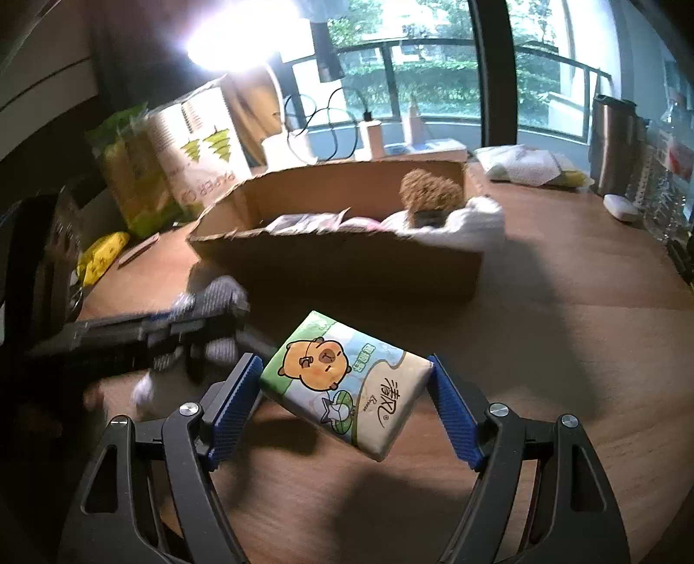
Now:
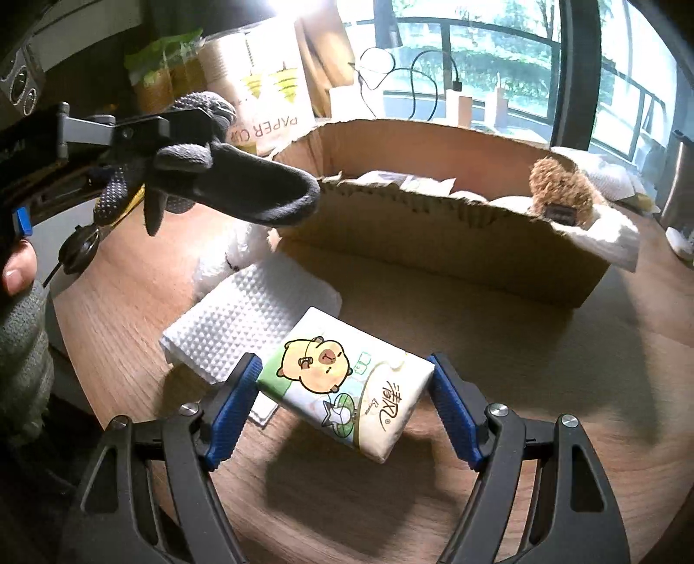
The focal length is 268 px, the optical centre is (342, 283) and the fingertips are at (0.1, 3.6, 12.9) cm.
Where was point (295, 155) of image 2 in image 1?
[221, 214]
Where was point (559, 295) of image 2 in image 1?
[447, 290]
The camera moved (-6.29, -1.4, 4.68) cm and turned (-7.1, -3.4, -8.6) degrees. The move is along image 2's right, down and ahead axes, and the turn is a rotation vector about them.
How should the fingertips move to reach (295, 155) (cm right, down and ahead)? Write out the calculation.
Same point in image 1: (221, 214)
Lens distortion: too large to triangulate
Depth ≈ 22.1 cm
Right of the camera ≈ -4.3 cm
Down from the camera ≈ -11.7 cm
From the fingertips = (right, down, depth) - fingertips = (-4.3, -11.7, 22.1) - (0.1, 3.6, 12.9) = (-4.4, -15.3, 9.2) cm
Between the fingers? no
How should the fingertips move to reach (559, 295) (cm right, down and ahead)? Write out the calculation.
Same point in image 1: (447, 290)
Lens distortion: too large to triangulate
Depth ≈ 13.9 cm
Right of the camera ≈ 14.9 cm
Down from the camera ≈ 0.8 cm
From the fingertips = (right, down, depth) - fingertips = (14.9, 0.8, 13.9) - (0.1, 3.6, 12.9) = (14.8, -2.8, 1.0) cm
Between the fingers? no
